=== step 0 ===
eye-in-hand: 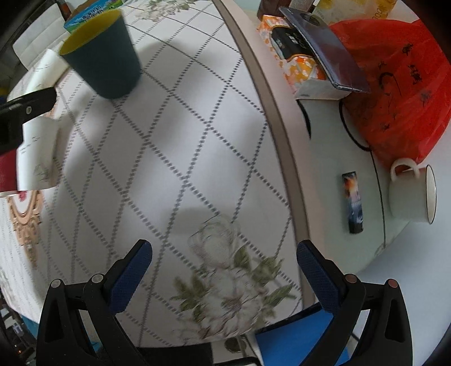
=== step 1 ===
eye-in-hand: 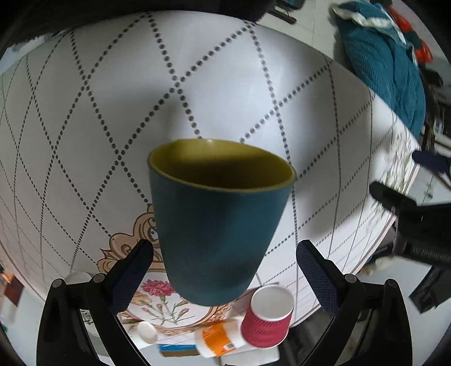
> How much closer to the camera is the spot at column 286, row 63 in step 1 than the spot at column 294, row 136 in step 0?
13.8 cm.
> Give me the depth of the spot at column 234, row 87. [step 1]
9.5 cm.
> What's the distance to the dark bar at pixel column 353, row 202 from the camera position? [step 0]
21.7 cm.
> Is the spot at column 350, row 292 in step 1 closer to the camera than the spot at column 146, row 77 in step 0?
Yes.
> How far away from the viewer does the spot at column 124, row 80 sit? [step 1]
7.8 cm.
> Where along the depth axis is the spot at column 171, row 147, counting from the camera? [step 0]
21.0 cm.
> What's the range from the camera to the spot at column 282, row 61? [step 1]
8.9 cm.
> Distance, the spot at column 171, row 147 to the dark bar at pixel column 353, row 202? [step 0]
28.1 cm.
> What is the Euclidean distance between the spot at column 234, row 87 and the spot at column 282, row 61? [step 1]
4.1 cm.
